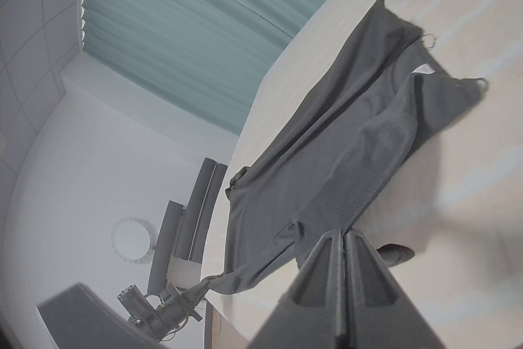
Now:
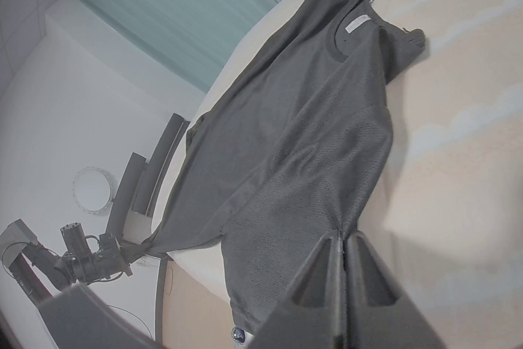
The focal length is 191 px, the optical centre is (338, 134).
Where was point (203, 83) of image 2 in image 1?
[232, 125]
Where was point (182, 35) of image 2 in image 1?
[203, 82]
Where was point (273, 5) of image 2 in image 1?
[287, 40]
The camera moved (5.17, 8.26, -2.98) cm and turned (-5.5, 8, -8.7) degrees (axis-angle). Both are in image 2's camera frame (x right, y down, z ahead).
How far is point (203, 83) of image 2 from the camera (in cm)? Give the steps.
Match in image 1: (232, 125)
Lens distortion: too large to triangulate
Depth ≈ 210.3 cm
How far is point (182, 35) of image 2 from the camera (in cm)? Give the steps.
Match in image 1: (203, 82)
Lens distortion: too large to triangulate
Depth ≈ 151.9 cm
